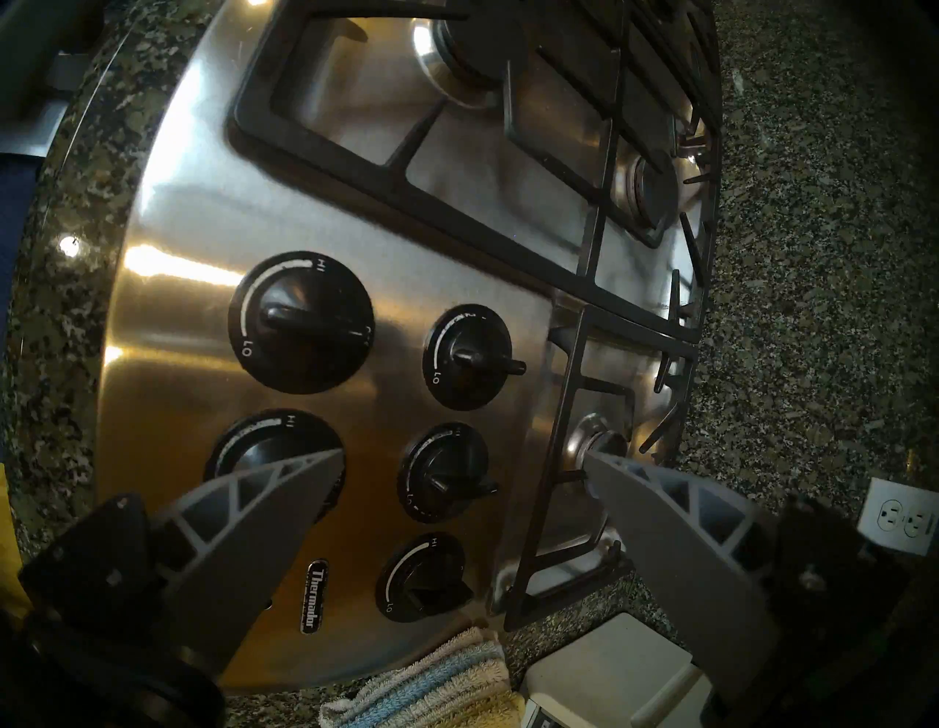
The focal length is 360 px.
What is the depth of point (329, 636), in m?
0.196
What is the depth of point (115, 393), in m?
0.126
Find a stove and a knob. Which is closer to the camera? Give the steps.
Stove: at (419, 243), depth ≈ 19.9 cm
Knob: at (301, 319), depth ≈ 14.4 cm
Comparison: 14.4 < 19.9
Closer to the camera: knob
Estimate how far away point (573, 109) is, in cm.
23.8
